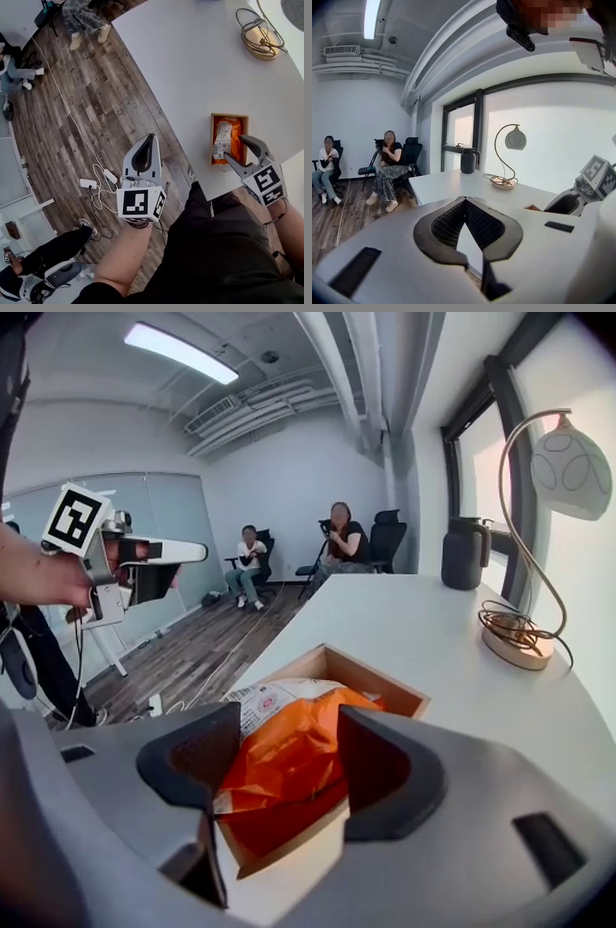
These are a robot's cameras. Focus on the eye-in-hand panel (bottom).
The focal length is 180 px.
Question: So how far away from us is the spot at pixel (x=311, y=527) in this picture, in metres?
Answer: 2.601 m

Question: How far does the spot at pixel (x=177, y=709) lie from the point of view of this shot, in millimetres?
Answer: 1071 mm

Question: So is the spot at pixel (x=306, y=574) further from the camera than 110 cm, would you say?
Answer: Yes

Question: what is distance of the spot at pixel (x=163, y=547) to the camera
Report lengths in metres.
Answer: 0.154 m

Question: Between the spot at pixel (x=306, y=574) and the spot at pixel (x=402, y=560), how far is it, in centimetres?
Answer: 127.6 cm

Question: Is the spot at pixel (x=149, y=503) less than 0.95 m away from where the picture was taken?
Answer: No

